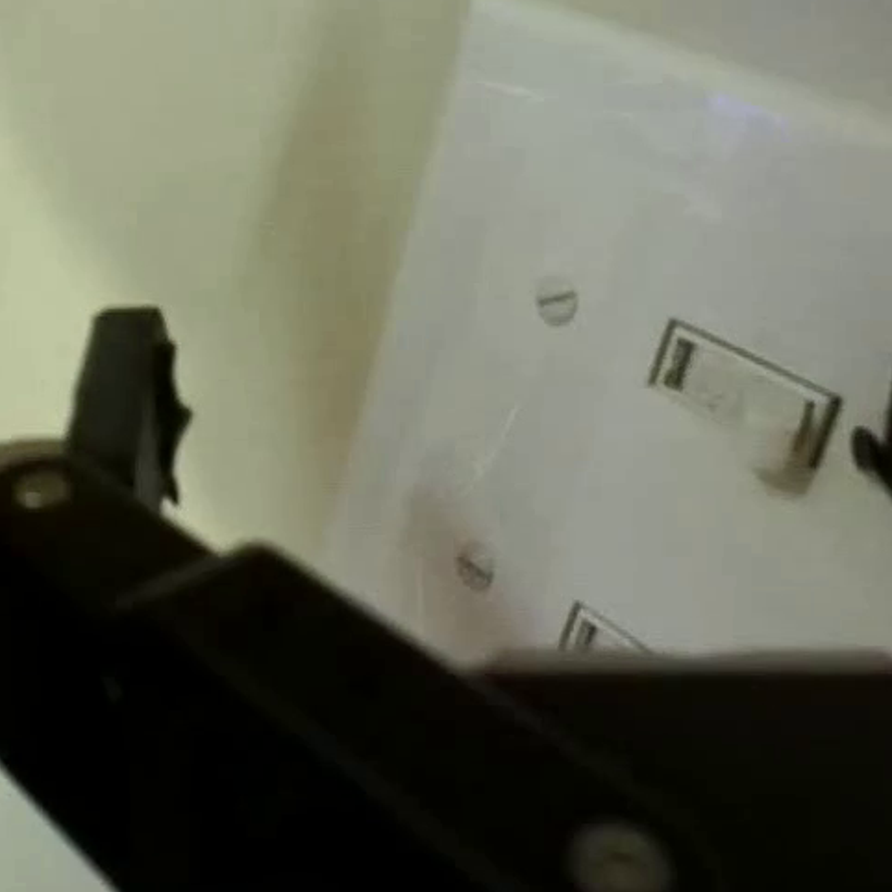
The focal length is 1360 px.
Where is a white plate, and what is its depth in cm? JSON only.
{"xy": [870, 230], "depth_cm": 16.6}
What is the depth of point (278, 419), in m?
0.246
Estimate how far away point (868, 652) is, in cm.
16.9
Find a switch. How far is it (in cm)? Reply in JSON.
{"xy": [746, 398], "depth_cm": 17.9}
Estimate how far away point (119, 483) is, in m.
0.116
